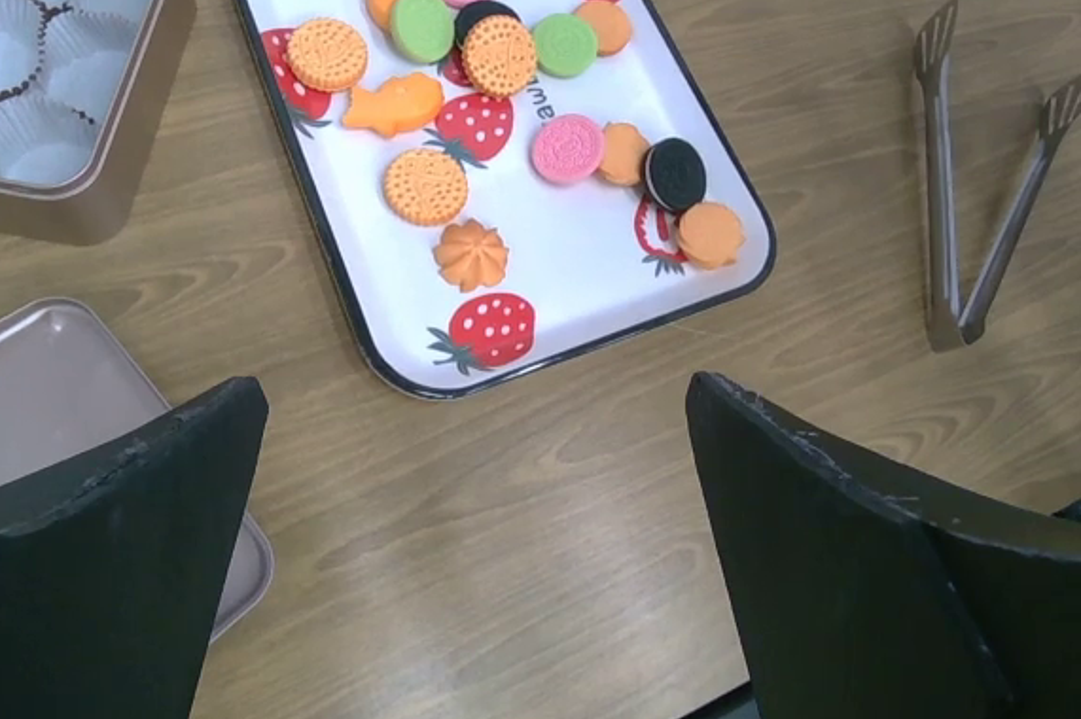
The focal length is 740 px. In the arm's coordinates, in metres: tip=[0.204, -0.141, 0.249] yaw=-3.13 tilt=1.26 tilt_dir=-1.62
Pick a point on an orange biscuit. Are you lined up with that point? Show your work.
Orange biscuit: pixel (423, 182)
Spot straight below the gripper: (388, 517)
Error right in the image ≈ 0.011 m
Error up in the image ≈ 0.185 m
Image right, in the arm's axes = (cos(yaw), sin(yaw)) = (cos(-3.13), sin(-3.13)) = (-1.000, -0.012)
Image up, in the arm's axes = (-sin(yaw), cos(yaw)) = (0.012, -1.000)
Move = error right * image right + error up * image up = 0.011 * (-1.000, -0.012) + 0.185 * (0.012, -1.000) = (-0.009, -0.185) m
New position = tip + move = (0.204, -0.141) + (-0.009, -0.185) = (0.195, -0.326) m
Length of the move = sqrt((-0.009)^2 + (-0.185)^2) = 0.185 m
Lined up (within 0.02 m)? 0.185 >= 0.02, so no
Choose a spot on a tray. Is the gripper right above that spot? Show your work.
Tray: pixel (599, 277)
Spot straight below the gripper: (388, 517)
Error right in the image ≈ 0.120 m
Error up in the image ≈ 0.140 m
Image right, in the arm's axes = (cos(yaw), sin(yaw)) = (cos(-3.13), sin(-3.13)) = (-1.000, -0.012)
Image up, in the arm's axes = (-sin(yaw), cos(yaw)) = (0.012, -1.000)
Move = error right * image right + error up * image up = 0.120 * (-1.000, -0.012) + 0.140 * (0.012, -1.000) = (-0.118, -0.141) m
New position = tip + move = (0.204, -0.141) + (-0.118, -0.141) = (0.086, -0.282) m
Length of the move = sqrt((-0.118)^2 + (-0.141)^2) = 0.184 m
Lined up (within 0.02 m)? 0.184 >= 0.02, so no
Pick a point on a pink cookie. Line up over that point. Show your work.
Pink cookie: pixel (570, 148)
Spot straight below the gripper: (388, 517)
Error right in the image ≈ 0.100 m
Error up in the image ≈ 0.215 m
Image right, in the arm's axes = (cos(yaw), sin(yaw)) = (cos(-3.13), sin(-3.13)) = (-1.000, -0.012)
Image up, in the arm's axes = (-sin(yaw), cos(yaw)) = (0.012, -1.000)
Move = error right * image right + error up * image up = 0.100 * (-1.000, -0.012) + 0.215 * (0.012, -1.000) = (-0.097, -0.216) m
New position = tip + move = (0.204, -0.141) + (-0.097, -0.216) = (0.107, -0.357) m
Length of the move = sqrt((-0.097)^2 + (-0.216)^2) = 0.237 m
Lined up to begin with (within 0.02 m)? 0.237 >= 0.02, so no
